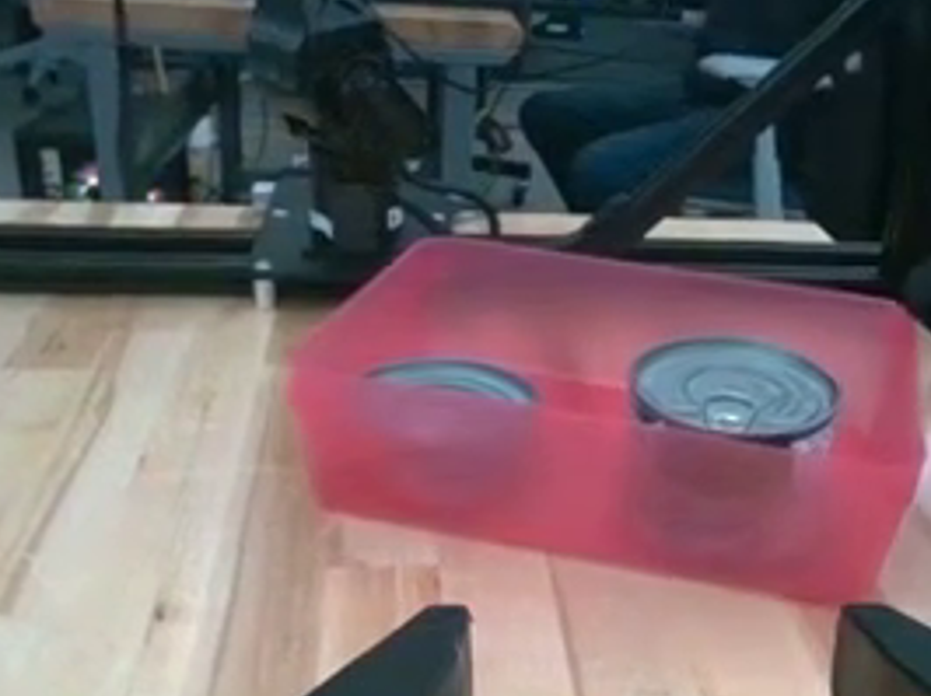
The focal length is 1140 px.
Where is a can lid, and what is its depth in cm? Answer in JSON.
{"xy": [743, 389], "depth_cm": 45.8}
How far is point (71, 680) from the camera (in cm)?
37.9
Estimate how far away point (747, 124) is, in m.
0.68
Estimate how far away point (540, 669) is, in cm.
40.2
